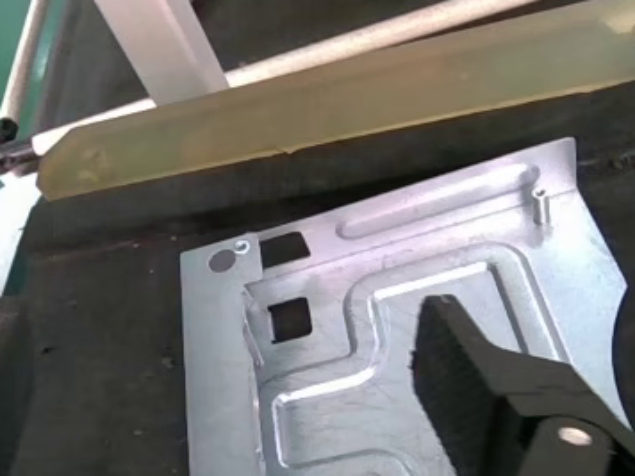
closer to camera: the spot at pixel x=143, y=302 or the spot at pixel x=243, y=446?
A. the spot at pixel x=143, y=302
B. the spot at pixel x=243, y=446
B
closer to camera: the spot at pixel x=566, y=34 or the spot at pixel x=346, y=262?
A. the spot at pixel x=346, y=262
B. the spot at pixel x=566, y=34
A
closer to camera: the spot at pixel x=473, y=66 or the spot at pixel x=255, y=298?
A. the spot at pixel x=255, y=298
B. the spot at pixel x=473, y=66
A
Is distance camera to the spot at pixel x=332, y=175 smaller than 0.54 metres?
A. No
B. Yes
B
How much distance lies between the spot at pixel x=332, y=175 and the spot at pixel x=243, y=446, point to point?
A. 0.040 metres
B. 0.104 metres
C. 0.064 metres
B
